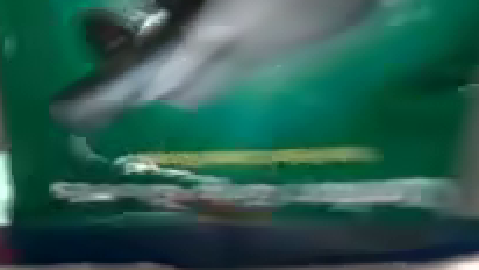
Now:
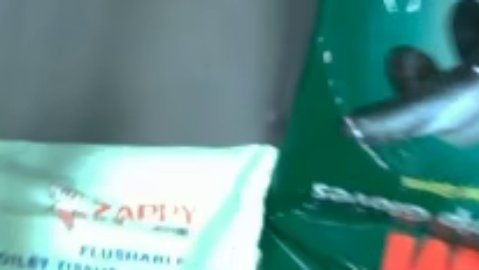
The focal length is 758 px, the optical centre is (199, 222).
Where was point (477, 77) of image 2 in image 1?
[178, 31]
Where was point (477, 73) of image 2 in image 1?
[176, 26]
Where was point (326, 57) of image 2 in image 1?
[9, 42]
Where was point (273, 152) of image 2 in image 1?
[3, 158]
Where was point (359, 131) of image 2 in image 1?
[72, 114]
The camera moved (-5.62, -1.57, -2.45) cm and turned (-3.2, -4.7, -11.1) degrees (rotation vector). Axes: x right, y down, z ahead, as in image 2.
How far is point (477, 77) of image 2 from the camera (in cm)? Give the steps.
Same point in image 1: (178, 31)
Lens distortion: small
With the camera's turn undone = (178, 31) rotated by (3.2, 4.7, 11.1) degrees = (282, -10)
Shift in x = 282 - 477 = -195 px
Pixels from centre = 282 - 199 = 83 px
Depth = (focal length * move right - pixels from centre * move ahead) / shift = (758 * (-5.62) - 83 * (-2.45)) / (-195) = (-4259.96 - (-203.35)) / (-195) = -4056.61 / (-195) = 20.8 cm
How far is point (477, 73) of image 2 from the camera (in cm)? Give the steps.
Same point in image 1: (176, 26)
Lens distortion: small
With the camera's turn undone = (176, 26) rotated by (3.2, 4.7, 11.1) degrees = (281, -15)
Shift in x = 281 - 477 = -196 px
Pixels from centre = 281 - 199 = 82 px
Depth = (focal length * move right - pixels from centre * move ahead) / shift = (758 * (-5.62) - 82 * (-2.45)) / (-196) = (-4259.96 - (-200.9)) / (-196) = -4059.06 / (-196) = 20.7 cm
